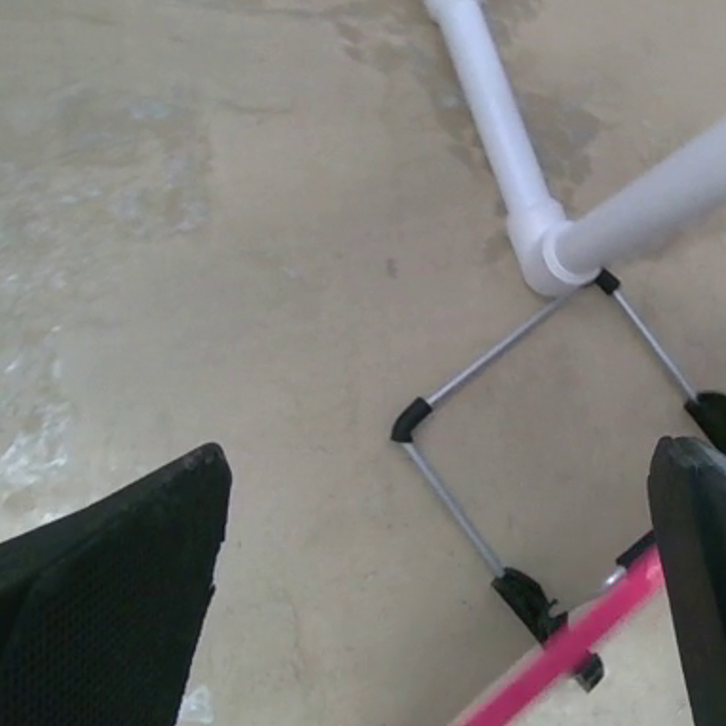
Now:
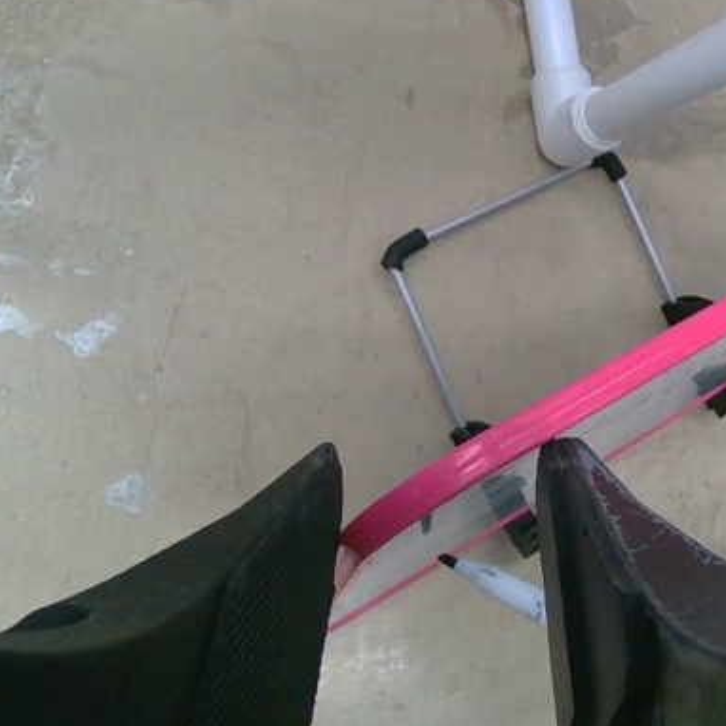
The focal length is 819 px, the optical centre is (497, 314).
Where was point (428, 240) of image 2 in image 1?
[431, 406]
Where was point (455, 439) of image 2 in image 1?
[497, 589]
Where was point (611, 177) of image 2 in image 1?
[606, 290]
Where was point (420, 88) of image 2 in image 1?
[400, 256]
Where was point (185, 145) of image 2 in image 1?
[190, 372]
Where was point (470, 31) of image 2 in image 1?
[438, 187]
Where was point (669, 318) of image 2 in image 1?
[695, 416]
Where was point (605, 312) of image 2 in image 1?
[626, 425]
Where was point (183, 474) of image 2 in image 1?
[244, 677]
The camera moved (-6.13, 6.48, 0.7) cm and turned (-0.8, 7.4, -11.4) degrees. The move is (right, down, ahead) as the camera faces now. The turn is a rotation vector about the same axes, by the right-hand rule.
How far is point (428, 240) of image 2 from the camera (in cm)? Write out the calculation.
Match in image 1: (431, 406)
Lens distortion: small
Without the rotation = (431, 406) rotated by (0.8, -7.4, 11.4) degrees = (307, 370)
Shift in y = 370 - 240 = 130 px
Pixels from centre = 370 - 314 = 56 px
Depth = (focal length × move down - pixels from centre × move ahead) / shift = (819 × 6.48 - 56 × 0.7) / 130 = (5307.12 - 39.2) / 130 = 5267.92 / 130 = 40.5 cm
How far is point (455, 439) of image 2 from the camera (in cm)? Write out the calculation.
Match in image 1: (497, 589)
Lens distortion: small
Without the rotation = (497, 589) rotated by (0.8, -7.4, 11.4) degrees = (338, 564)
Shift in y = 564 - 439 = 125 px
Pixels from centre = 564 - 314 = 250 px
Depth = (focal length × move down - pixels from centre × move ahead) / shift = (819 × 6.48 - 250 × 0.7) / 125 = (5307.12 - 175) / 125 = 5132.12 / 125 = 41.1 cm
